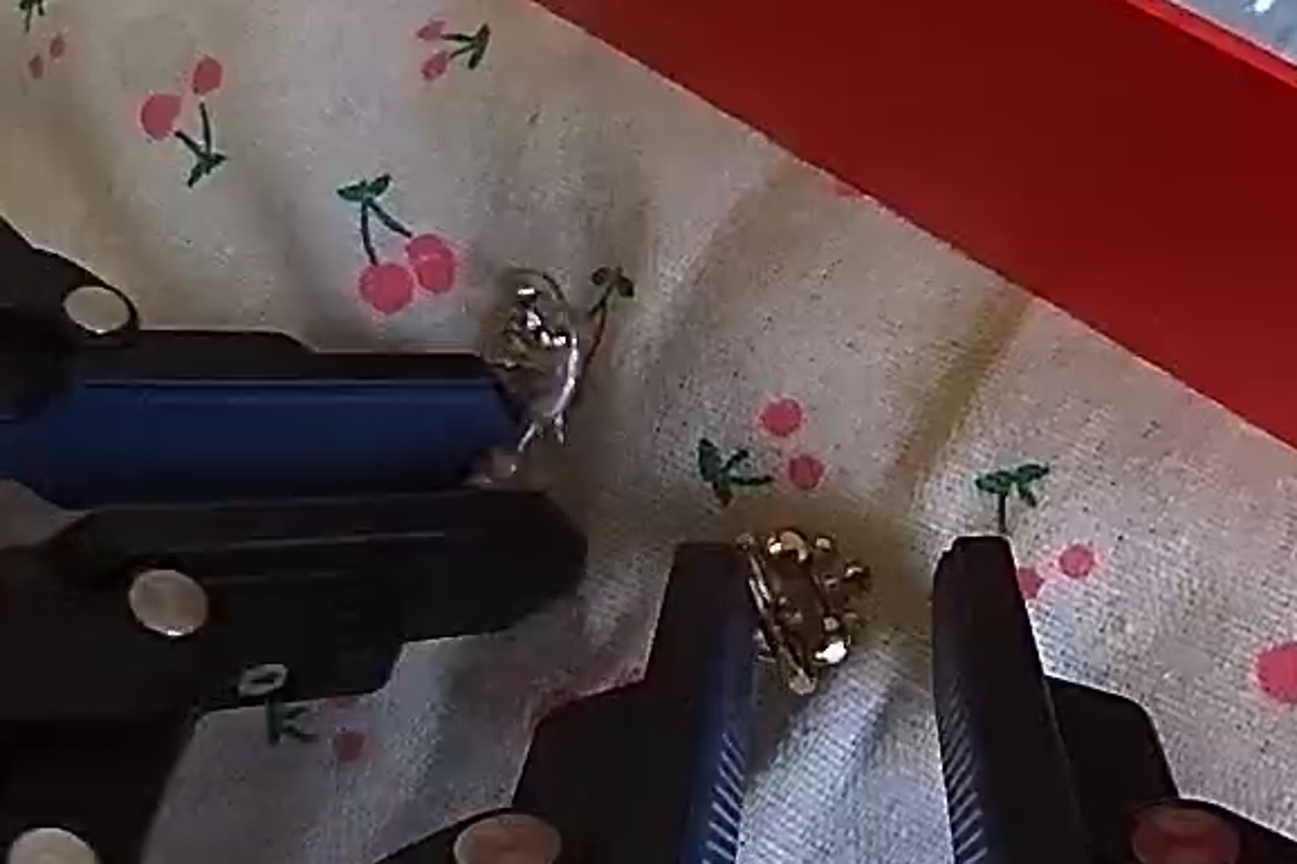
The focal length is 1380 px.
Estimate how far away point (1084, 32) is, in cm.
9.9
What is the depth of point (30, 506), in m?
0.151
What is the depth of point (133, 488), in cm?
12.0
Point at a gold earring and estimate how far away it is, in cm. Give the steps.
Location: (799, 602)
Edge pixels: (796, 530), (830, 674)
Apparent size = sqrt((830 - 796)^2 + (674 - 530)^2) = 148 px
Real size ≈ 1.5 cm
Depth = focal length * real size / apparent size = 1380 * 1.5 / 148 = 14.0 cm
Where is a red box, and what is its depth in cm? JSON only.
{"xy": [1064, 133], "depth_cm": 11.3}
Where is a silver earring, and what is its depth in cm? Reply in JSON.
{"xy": [546, 337], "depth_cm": 15.1}
